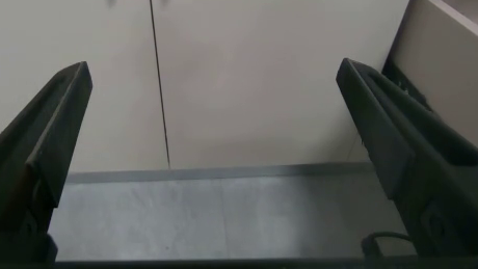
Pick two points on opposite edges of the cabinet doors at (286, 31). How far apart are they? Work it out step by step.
Actual span ≈ 39.8 cm
Edge pixels: (156, 31), (396, 31)
Apparent span = 396 − 156 = 240 px
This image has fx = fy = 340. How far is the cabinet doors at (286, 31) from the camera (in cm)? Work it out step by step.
Depth = focal length × actual span / apparent span = 340 × 39.8 / 240 = 56.4 cm
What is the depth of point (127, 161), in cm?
72.0
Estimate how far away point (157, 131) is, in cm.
67.0
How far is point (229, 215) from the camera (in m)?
0.767
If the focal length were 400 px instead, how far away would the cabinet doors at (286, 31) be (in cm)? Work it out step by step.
Depth = focal length × actual span / apparent span = 400 × 39.8 / 240 = 66.3 cm
